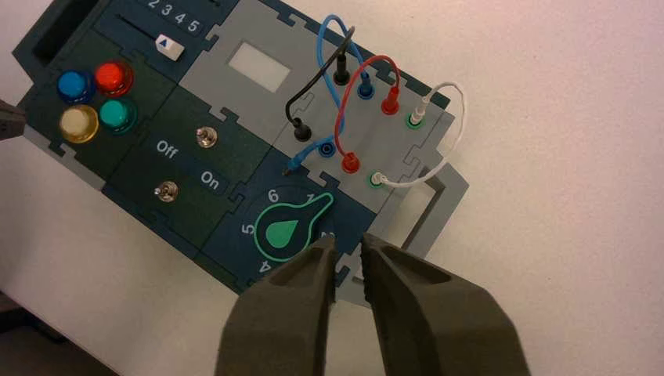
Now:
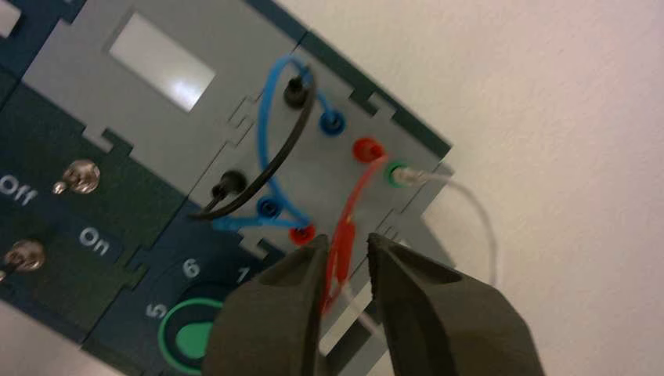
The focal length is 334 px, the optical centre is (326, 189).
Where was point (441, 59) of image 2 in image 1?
[442, 71]
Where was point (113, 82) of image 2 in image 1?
[229, 80]
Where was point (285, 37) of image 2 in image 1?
[332, 45]
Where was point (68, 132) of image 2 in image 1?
[201, 112]
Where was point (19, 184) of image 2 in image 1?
[168, 145]
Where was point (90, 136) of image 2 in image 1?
[213, 113]
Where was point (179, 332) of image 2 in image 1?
[268, 229]
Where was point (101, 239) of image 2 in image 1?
[214, 178]
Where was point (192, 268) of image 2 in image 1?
[274, 195]
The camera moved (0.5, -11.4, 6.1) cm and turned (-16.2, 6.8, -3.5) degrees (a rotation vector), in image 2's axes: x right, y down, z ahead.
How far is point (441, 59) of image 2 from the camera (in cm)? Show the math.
Match in image 1: (442, 71)
Lens distortion: small
Corrected for the turn = (442, 71) rotated by (16.2, -6.8, 3.5) degrees = (424, -36)
Disparity in y = -36 - 59 = -95 px
Pixels from centre = -36 - 189 = -225 px
Depth = (focal length · move down - pixels from centre · move ahead) / disparity = (334 · (-11.4) - (-225) · 6.1) / (-95) = (-3807.6 - (-1372.5)) / (-95) = -2435.1 / (-95) = 25.6 cm
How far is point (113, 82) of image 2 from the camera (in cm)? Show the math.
Match in image 1: (229, 80)
Lens distortion: small
Corrected for the turn = (229, 80) rotated by (16.2, -6.8, 3.5) degrees = (176, -56)
Disparity in y = -56 - 82 = -138 px
Pixels from centre = -56 - 189 = -245 px
Depth = (focal length · move down - pixels from centre · move ahead) / disparity = (334 · (-11.4) - (-245) · 6.1) / (-138) = (-3807.6 - (-1494.5)) / (-138) = -2313.1 / (-138) = 16.8 cm
